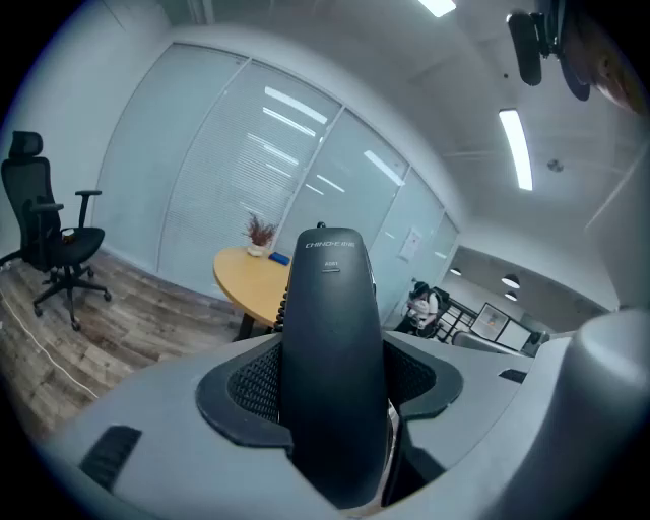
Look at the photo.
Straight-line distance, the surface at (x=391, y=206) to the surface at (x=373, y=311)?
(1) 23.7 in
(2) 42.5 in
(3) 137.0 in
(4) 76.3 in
4
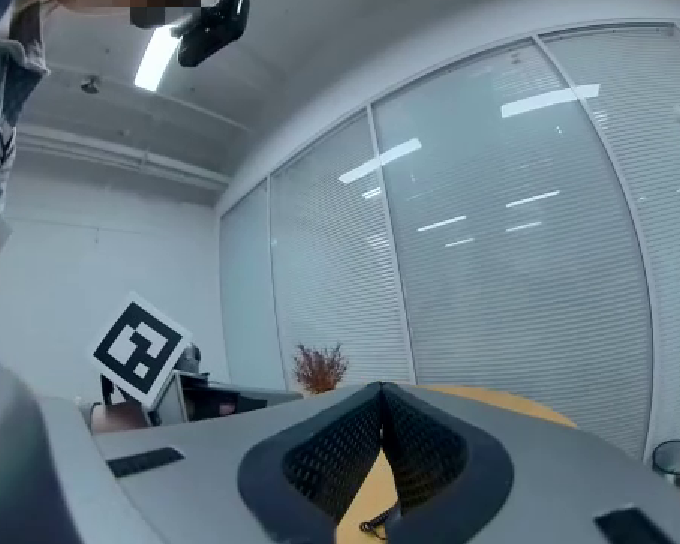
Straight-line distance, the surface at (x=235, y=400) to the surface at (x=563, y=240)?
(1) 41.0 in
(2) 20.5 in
1
